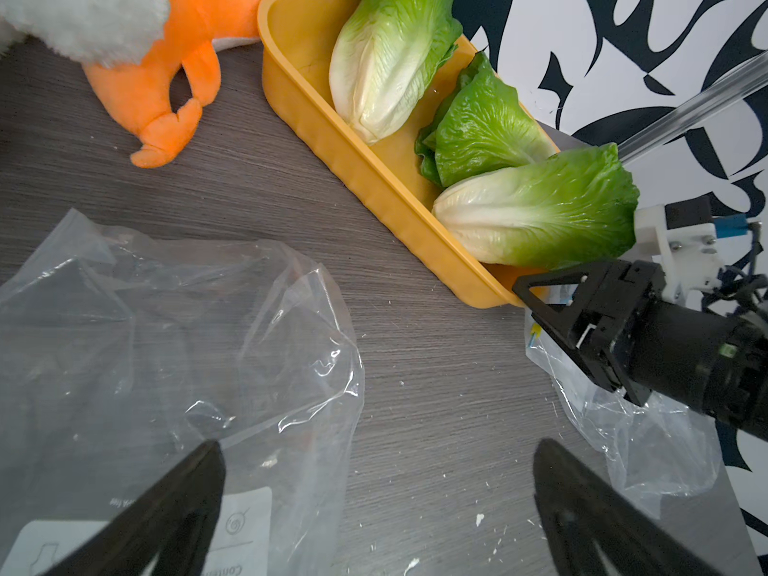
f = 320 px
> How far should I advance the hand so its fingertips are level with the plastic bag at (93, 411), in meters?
0.07 m
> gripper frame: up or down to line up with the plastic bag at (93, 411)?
down
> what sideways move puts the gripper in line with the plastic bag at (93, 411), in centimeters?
16 cm left
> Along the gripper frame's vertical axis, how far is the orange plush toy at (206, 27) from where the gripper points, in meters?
0.14 m up
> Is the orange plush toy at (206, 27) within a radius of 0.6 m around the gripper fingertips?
yes
